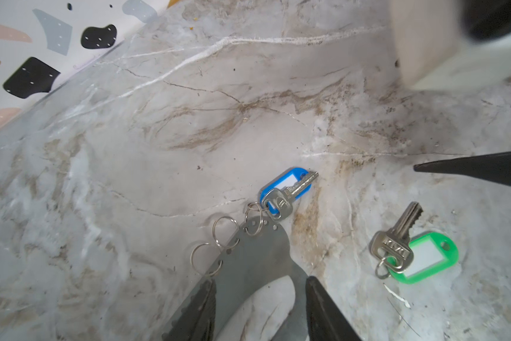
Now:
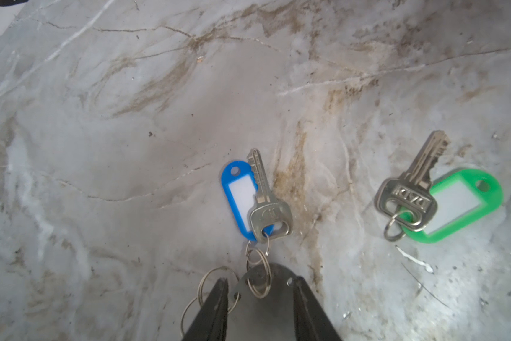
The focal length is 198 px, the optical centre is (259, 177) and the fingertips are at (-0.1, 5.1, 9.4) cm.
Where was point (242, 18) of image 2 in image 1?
[280, 97]
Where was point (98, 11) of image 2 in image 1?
[169, 70]
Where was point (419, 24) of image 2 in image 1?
[404, 126]
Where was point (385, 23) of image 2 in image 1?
[381, 121]
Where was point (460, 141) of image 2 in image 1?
[430, 212]
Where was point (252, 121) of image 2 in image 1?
[281, 171]
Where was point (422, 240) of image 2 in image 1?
[403, 281]
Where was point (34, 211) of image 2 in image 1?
[85, 214]
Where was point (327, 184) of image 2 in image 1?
[334, 228]
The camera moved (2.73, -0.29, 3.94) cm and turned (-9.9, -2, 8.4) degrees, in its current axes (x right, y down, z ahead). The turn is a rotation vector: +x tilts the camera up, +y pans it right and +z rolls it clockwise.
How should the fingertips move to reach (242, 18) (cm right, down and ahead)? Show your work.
Match in image 1: (280, 97)
Lens distortion: small
Without the rotation = (280, 97) rotated by (9.9, 2, -8.4) degrees = (274, 50)
Shift in x = 274 - 242 = 32 px
Pixels from centre = 274 - 259 = 15 px
Depth = (focal length * move right - pixels from centre * move ahead) / shift = (198 * 2.73 - 15 * 3.94) / 32 = (540.54 - 59.1) / 32 = 481.44 / 32 = 15.0 cm
Right of the camera: about -1.3 cm
Down from the camera: about -11.3 cm
Offset = (right, down, depth) - fingertips = (-1.3, -11.3, 15.0) - (-0.1, 5.1, 9.4) = (-1.2, -16.4, 5.6) cm
Is that point where the fingertips would close? no
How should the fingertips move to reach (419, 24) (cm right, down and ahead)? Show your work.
Match in image 1: (404, 126)
Lens distortion: small, but non-square pixels can throw off triangulation
Estimated depth: about 12.1 cm
Right of the camera: about 9.8 cm
Down from the camera: about -8.8 cm
Offset = (right, down, depth) - fingertips = (9.8, -8.8, 12.1) - (-0.1, 5.1, 9.4) = (9.9, -13.9, 2.7) cm
Is that point where the fingertips would close? no
